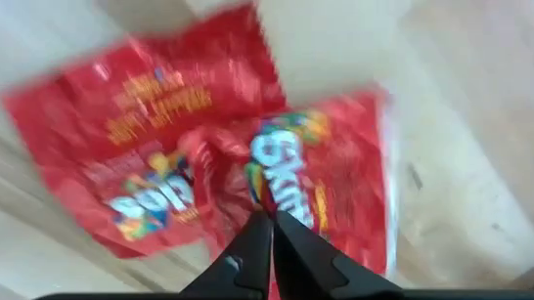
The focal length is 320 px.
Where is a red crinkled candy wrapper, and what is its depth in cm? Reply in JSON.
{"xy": [104, 115], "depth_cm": 10.2}
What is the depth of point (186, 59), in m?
0.097
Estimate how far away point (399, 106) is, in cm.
11.3
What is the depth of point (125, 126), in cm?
10.3
